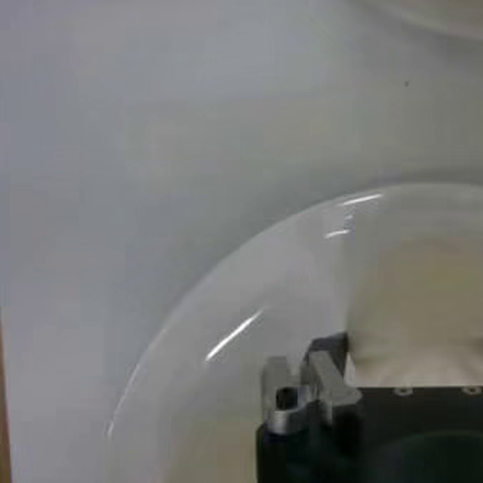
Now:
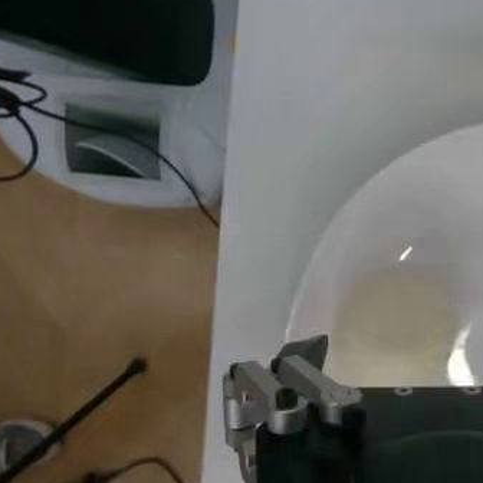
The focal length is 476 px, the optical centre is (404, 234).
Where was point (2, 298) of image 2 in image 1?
out of view
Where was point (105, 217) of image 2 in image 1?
hidden
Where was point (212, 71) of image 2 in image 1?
hidden
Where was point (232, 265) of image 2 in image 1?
[31, 440]
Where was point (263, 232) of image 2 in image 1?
[67, 389]
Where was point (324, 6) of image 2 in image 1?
[99, 89]
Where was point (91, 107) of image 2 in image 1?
out of view
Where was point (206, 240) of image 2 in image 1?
hidden
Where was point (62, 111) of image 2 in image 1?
out of view
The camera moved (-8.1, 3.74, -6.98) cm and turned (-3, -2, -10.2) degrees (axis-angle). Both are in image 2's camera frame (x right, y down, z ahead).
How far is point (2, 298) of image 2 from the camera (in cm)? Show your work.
Same point in image 1: out of view, so can't triangulate
Depth by eye ≈ 107.5 cm
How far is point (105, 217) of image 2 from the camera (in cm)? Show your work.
Same point in image 1: hidden, so can't triangulate
Depth by eye ≈ 106.0 cm
